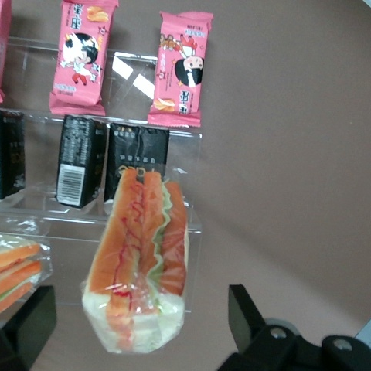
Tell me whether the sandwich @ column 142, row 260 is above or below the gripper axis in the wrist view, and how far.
1.5 centimeters up
